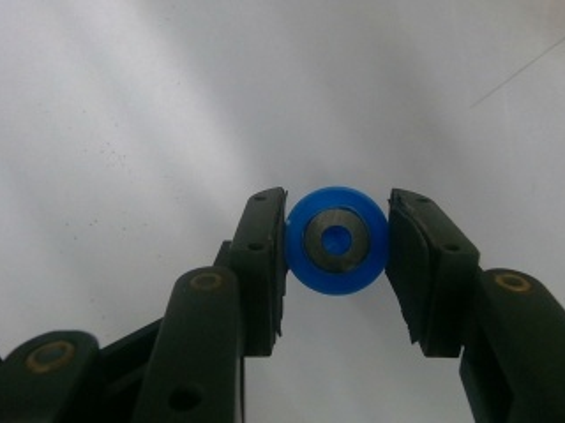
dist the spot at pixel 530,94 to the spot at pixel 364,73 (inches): 3
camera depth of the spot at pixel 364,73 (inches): 6
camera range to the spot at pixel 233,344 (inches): 2
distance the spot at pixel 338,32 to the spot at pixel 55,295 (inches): 6
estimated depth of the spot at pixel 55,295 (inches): 6
